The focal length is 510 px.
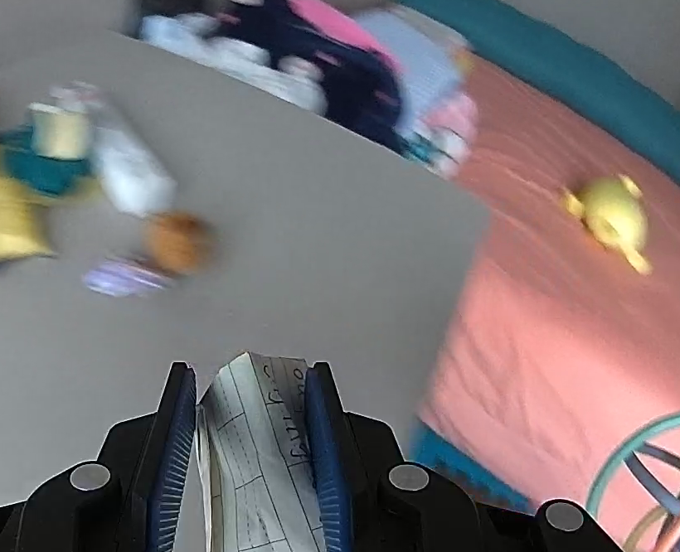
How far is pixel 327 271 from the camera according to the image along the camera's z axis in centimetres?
35.9

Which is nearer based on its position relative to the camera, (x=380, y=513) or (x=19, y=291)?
(x=380, y=513)

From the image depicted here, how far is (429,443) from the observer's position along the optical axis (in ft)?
3.806

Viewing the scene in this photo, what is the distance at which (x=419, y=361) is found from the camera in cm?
33.0

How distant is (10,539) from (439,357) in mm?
302

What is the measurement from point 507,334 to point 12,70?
2.822ft

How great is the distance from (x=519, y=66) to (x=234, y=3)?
140.7cm

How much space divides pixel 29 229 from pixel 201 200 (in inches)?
5.14

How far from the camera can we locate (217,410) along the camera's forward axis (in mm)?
117

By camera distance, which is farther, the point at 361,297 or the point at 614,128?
the point at 614,128

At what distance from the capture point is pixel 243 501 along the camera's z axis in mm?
103

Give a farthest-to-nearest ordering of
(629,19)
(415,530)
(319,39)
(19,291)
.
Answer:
(629,19) > (319,39) > (19,291) > (415,530)

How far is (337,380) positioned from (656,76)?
10.214ft

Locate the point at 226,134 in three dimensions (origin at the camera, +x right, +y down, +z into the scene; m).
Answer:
(-0.098, -0.126, 0.437)

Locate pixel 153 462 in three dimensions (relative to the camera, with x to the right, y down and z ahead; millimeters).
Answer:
(-31, 33, 81)

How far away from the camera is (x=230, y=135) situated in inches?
17.18

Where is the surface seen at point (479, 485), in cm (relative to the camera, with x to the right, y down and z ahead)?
(34.9, 49.3, 112.9)

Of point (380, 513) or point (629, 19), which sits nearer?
point (380, 513)

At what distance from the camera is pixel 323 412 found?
0.102 meters

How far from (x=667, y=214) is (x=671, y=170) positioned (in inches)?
16.49

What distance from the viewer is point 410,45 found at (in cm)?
107.5

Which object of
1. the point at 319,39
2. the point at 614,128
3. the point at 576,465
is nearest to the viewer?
the point at 319,39

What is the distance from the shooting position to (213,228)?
1.154 feet
